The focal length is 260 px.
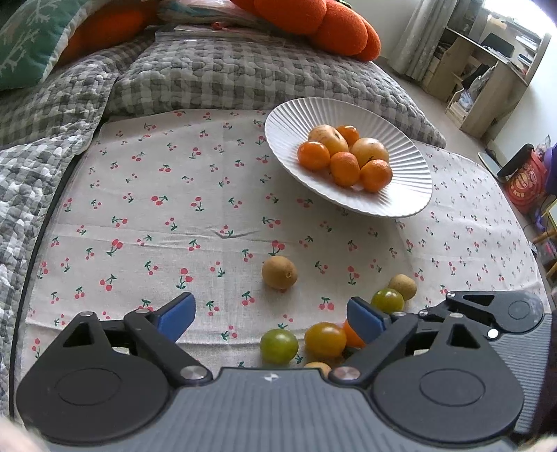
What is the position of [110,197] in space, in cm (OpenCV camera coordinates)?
(-17.2, -4.3, 23.9)

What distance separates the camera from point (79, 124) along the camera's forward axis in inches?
9.67

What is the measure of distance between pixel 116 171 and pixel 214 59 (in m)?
0.219

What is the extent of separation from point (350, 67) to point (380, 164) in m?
0.269

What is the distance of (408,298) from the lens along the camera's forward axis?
0.215m

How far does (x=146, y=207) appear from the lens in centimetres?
24.0

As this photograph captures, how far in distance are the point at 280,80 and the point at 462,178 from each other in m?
0.380

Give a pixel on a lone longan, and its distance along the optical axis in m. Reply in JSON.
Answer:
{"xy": [279, 273], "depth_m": 0.205}

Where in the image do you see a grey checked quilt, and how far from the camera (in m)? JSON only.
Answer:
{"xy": [226, 80], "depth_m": 0.316}

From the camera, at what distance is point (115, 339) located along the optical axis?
0.248 ft

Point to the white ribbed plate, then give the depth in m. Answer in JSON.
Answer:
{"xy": [348, 205], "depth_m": 0.221}

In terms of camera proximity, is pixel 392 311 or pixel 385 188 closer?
pixel 392 311

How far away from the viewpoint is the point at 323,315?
212mm

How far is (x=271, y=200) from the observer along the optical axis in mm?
268

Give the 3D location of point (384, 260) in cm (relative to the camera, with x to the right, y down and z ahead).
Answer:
(11.8, 2.4, 25.1)

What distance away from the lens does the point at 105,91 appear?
0.261 meters

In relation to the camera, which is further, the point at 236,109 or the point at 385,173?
the point at 236,109

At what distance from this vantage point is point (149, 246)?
21.9 centimetres

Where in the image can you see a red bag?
[525,181]

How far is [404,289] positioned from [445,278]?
96mm

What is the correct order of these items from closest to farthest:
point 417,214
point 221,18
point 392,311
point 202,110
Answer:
point 392,311 < point 417,214 < point 202,110 < point 221,18
